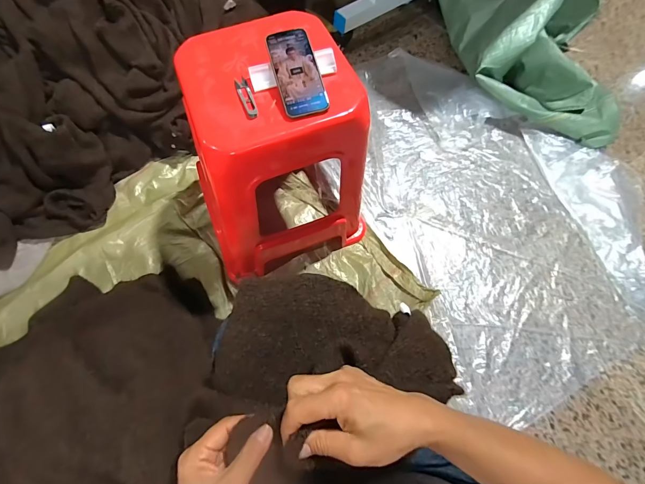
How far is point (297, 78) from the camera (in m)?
0.555
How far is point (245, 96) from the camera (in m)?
0.566
